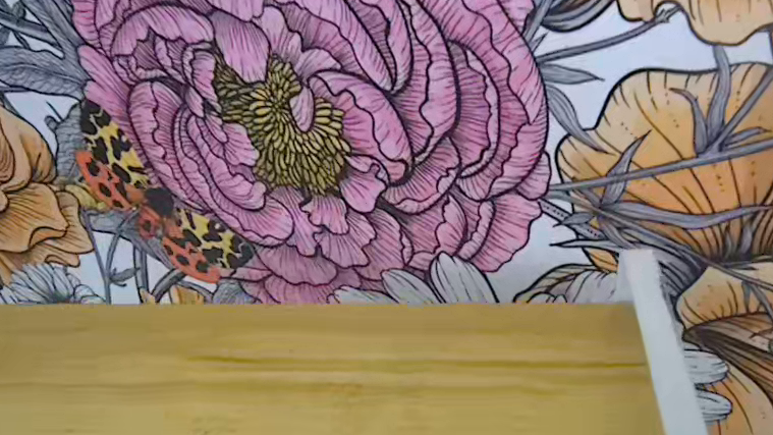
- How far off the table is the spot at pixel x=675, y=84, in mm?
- Its height is 23 mm.
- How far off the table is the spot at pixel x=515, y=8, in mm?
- Its height is 50 mm.
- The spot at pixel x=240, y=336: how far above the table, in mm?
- It's 0 mm up.
